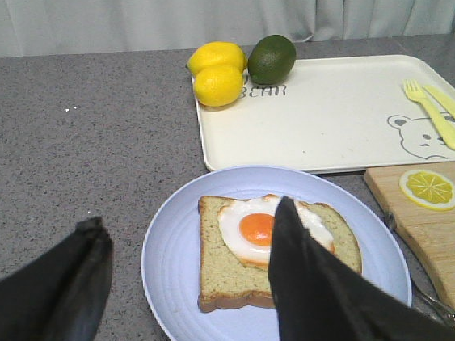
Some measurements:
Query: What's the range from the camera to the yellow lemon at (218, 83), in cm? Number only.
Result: 53.7
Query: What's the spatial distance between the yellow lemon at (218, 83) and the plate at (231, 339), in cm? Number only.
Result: 33.1
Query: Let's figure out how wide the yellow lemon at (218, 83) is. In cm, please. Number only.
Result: 6.7
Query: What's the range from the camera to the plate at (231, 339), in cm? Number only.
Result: 31.5
